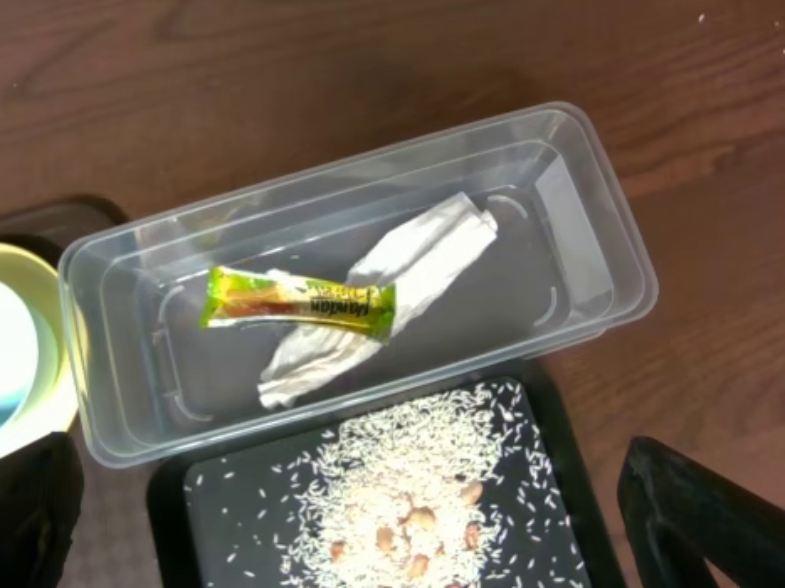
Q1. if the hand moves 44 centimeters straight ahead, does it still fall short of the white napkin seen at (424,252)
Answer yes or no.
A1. No.

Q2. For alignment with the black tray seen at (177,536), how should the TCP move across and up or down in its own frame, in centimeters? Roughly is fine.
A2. 11 centimeters left and 24 centimeters down.

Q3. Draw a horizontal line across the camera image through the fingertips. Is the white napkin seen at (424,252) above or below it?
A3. Above.

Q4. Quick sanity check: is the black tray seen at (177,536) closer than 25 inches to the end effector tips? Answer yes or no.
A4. Yes.

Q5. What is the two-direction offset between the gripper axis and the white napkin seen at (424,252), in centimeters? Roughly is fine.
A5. 5 centimeters right and 7 centimeters down.

